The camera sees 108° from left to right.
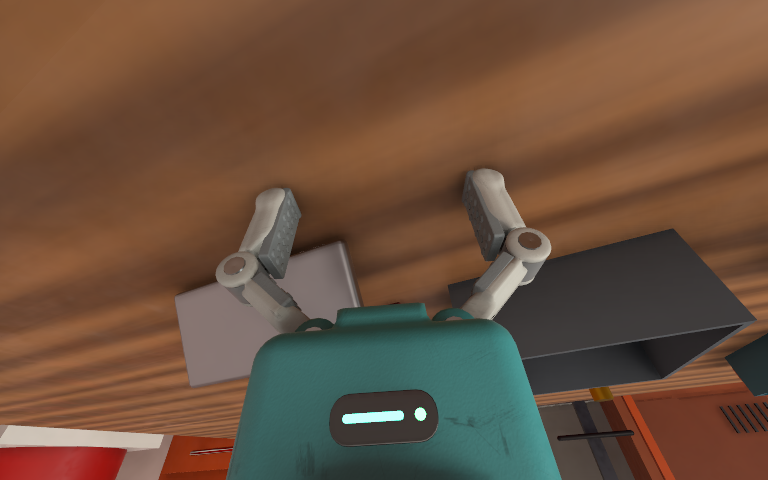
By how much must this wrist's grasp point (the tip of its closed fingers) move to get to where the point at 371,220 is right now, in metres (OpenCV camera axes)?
(-0.003, 0.011, 0.013)

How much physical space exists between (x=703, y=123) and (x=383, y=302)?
171 mm

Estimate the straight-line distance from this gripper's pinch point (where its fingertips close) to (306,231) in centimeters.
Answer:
4.2

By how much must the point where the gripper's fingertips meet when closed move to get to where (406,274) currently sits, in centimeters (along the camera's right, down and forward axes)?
(1.6, 4.1, 5.1)

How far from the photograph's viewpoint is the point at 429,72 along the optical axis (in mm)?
83

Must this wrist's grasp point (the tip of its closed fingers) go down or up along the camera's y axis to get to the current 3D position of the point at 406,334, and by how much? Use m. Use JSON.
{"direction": "down", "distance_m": 0.040}

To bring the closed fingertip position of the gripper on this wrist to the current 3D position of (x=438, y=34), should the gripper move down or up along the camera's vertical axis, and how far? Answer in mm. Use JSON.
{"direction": "up", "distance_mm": 35}

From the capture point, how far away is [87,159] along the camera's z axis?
9.9cm

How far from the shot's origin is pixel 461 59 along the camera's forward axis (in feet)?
0.265

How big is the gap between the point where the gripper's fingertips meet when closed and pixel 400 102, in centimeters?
3.8

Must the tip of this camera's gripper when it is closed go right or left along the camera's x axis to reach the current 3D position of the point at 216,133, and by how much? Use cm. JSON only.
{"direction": "left", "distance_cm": 5.3}

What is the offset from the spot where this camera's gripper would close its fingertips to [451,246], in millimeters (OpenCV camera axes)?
(38, 24, 31)

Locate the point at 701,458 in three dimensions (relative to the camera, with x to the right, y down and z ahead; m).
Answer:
(2.730, 1.878, 2.432)

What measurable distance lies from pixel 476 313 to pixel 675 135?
0.339ft

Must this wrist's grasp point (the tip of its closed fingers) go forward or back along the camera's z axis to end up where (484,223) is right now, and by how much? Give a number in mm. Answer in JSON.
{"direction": "back", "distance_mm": 21}

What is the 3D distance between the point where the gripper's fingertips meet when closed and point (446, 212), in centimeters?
3.4

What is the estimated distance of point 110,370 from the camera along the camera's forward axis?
283 mm

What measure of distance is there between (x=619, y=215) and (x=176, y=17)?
0.184m

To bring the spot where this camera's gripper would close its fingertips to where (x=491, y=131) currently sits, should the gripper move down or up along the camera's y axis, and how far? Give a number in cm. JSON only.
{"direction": "up", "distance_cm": 1.8}

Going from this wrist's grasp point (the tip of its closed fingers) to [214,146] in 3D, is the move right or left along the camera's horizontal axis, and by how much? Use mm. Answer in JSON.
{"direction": "left", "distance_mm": 56}
